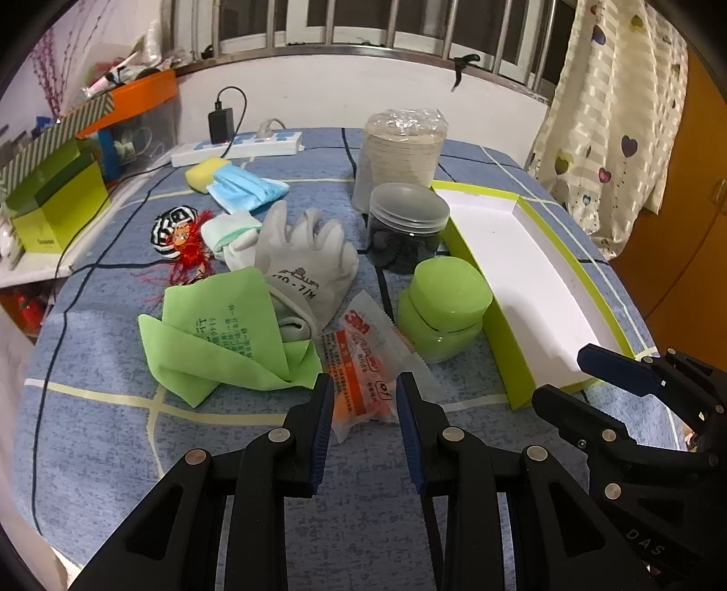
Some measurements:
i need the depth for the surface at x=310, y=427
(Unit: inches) Approximately 3.3 inches.
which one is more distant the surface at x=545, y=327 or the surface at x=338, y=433 The surface at x=545, y=327 is further away.
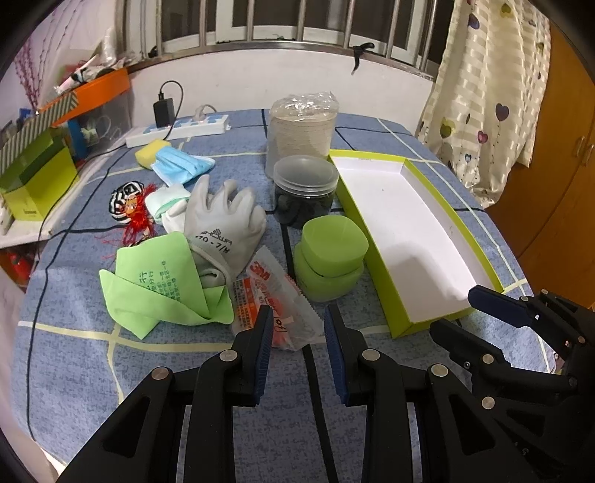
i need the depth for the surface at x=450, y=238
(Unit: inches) Approximately 10.5 inches.
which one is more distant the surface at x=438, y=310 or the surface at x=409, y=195 The surface at x=409, y=195 is further away.
